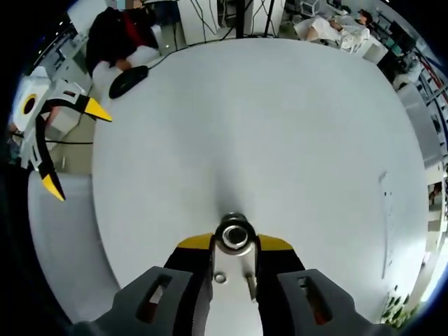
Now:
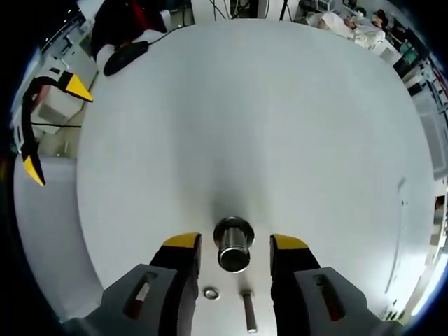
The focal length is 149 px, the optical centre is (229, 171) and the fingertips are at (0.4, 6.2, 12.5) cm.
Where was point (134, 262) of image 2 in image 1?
[148, 264]
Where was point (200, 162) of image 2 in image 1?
[202, 172]
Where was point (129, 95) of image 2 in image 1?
[137, 118]
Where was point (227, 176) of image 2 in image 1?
[225, 183]
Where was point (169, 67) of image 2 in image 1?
[170, 92]
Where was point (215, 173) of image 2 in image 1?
[215, 181]
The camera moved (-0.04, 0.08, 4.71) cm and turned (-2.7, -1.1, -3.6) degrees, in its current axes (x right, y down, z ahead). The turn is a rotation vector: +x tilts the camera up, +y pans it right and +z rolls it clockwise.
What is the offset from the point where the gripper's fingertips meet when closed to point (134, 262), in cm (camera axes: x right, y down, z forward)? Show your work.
Match in image 1: (148, 264)
Lens distortion: too large to triangulate
Depth ≈ 13.4 cm
Right of the camera ≈ -12.1 cm
Down from the camera ≈ 11.5 cm
Offset = (right, down, depth) - fingertips = (-12.1, 11.5, 13.4) - (0.4, 6.2, 12.5) = (-12.5, 5.3, 0.9) cm
Between the fingers? no
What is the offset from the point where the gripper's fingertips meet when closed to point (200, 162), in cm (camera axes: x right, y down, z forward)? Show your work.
Match in image 1: (202, 172)
Lens distortion: small
With the camera's turn undone = (202, 172) rotated by (2.7, 1.1, 3.6) degrees = (205, 163)
Parallax in x = 205 - 200 = 5 px, too small to triangulate
Depth ≈ 15.2 cm
Right of the camera = (x - centre x) × depth / focal length = (200 - 229) × 15.2 / 149 = -3.0 cm
Down from the camera = (y - centre y) × depth / focal length = (162 - 171) × 15.2 / 149 = -0.9 cm
Offset = (right, down, depth) - fingertips = (-3.0, -0.9, 15.2) - (0.4, 6.2, 12.5) = (-3.4, -7.1, 2.7) cm
Between the fingers? no
